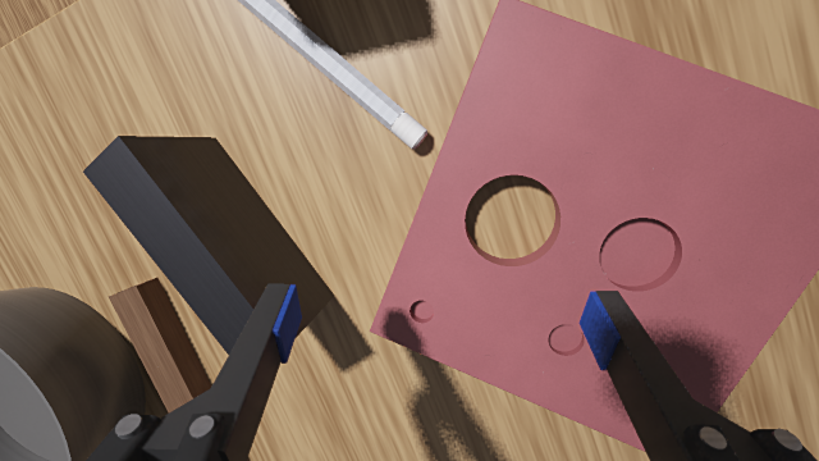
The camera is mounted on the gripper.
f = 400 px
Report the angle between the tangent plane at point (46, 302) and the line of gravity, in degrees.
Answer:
11°
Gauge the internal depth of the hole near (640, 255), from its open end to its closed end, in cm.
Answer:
0.6 cm
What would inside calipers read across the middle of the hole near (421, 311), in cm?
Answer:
1.1 cm
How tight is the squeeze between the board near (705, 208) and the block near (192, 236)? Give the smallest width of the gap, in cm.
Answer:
2.4 cm
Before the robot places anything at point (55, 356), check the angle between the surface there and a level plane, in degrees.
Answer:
83°
